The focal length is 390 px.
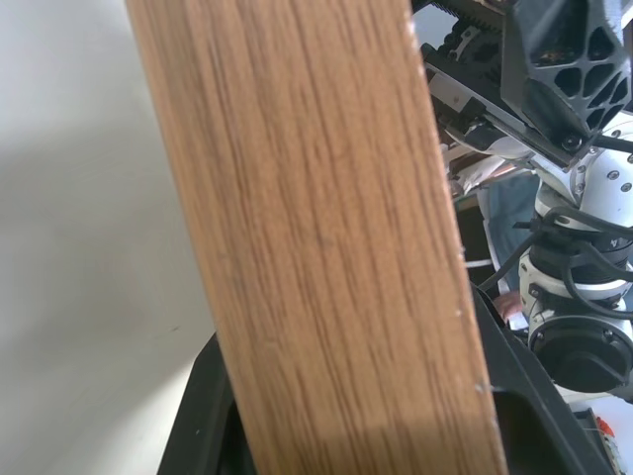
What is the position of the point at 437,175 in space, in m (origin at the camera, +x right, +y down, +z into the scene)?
(0.017, -0.009, 0.056)

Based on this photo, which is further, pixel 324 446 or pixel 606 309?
pixel 606 309

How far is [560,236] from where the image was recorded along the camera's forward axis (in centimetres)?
25.6

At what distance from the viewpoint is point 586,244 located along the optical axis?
0.246 m

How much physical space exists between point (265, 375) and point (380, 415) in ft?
0.058

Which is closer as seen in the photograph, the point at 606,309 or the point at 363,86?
the point at 363,86

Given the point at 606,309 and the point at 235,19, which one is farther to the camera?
the point at 606,309

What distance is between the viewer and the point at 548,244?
26.4 cm

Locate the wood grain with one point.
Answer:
(316, 248)

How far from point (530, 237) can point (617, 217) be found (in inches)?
2.10

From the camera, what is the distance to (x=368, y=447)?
5.7cm

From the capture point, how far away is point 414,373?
0.056m

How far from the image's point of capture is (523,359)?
0.068 m

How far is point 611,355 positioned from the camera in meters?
0.250

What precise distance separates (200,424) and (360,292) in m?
0.034

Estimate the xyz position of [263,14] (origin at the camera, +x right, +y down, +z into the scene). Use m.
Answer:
(-0.007, -0.031, 0.053)

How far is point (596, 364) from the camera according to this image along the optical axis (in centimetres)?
25.0

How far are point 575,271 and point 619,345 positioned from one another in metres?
0.054
